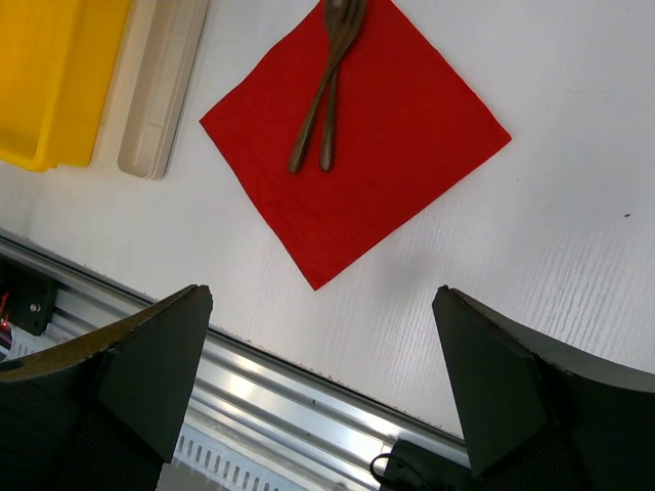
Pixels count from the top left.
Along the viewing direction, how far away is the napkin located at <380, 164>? The z-distance from the camera to the napkin located at <380, 164> is 32.6cm.
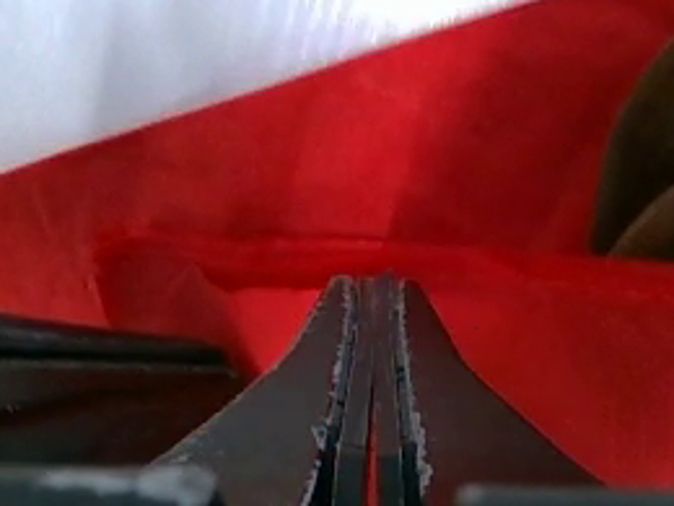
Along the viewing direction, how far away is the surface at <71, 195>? The z-distance from the camera to the surface at <71, 195> is 19.1cm.
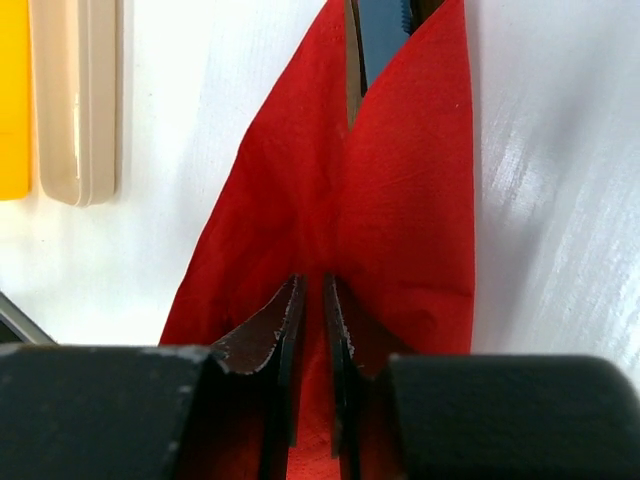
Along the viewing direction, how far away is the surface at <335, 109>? The z-distance from the camera to the surface at <335, 109> is 13.3cm.
